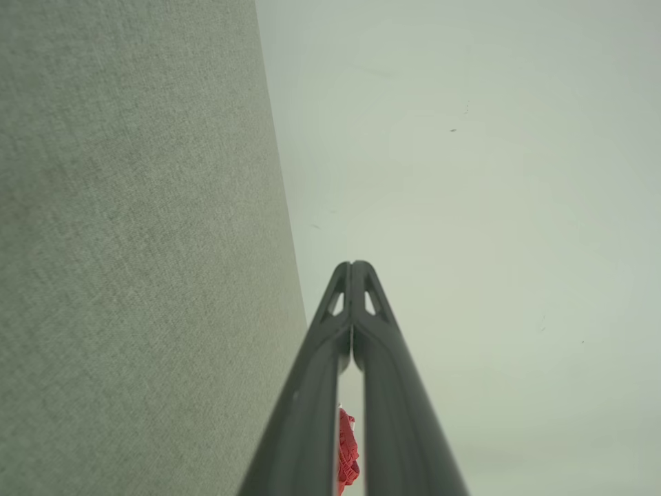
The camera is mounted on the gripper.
pixel (65, 150) or pixel (120, 29) in front: pixel (65, 150)
shallower of pixel (127, 112) and pixel (648, 297): pixel (127, 112)
distance camera to pixel (163, 191): 0.22 m
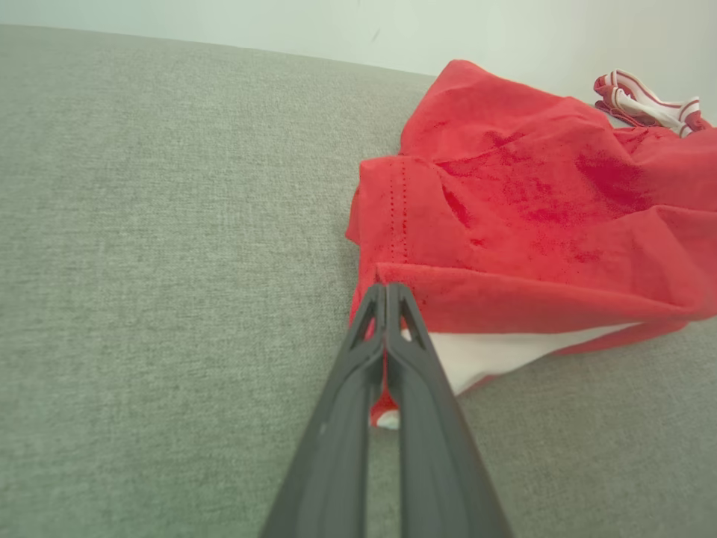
pixel (91, 339) or pixel (544, 255) in front: pixel (91, 339)
shallower of pixel (605, 29) and pixel (76, 344): pixel (76, 344)
distance camera to pixel (195, 55): 0.31 m
